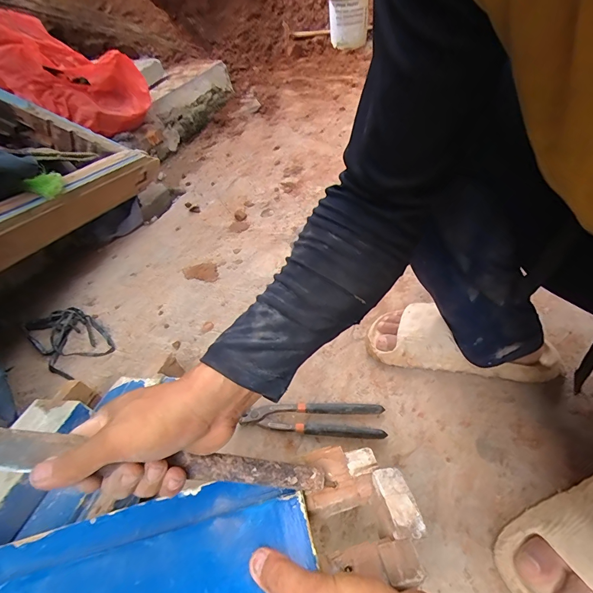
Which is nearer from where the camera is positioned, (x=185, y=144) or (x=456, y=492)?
(x=456, y=492)

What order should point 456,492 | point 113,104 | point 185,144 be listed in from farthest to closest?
point 185,144
point 113,104
point 456,492

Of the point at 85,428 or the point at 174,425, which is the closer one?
the point at 174,425

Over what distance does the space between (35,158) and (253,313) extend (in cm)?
74.0

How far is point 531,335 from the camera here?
504mm

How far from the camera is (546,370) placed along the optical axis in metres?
0.524

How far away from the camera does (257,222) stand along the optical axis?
1.002 metres

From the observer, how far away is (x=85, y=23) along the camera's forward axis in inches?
82.85

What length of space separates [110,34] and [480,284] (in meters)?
2.417

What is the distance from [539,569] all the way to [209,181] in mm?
1253

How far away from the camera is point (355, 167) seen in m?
0.297

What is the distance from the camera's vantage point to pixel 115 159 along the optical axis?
2.981ft

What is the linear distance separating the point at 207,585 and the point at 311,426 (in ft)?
0.845

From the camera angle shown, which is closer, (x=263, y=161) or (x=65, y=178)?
(x=65, y=178)

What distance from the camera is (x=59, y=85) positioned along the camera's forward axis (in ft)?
3.428

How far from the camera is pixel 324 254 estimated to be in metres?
0.297

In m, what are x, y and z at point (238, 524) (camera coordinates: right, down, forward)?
(-0.052, 0.204, 0.308)

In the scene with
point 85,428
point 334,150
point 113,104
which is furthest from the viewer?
point 334,150

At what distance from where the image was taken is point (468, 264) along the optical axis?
43.7 cm

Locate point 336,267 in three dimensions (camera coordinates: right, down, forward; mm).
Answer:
(35, -25, 298)

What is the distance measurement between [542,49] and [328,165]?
1076 mm

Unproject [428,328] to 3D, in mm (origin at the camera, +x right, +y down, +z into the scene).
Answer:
(216, 52, 563)

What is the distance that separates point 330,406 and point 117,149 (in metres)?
0.891
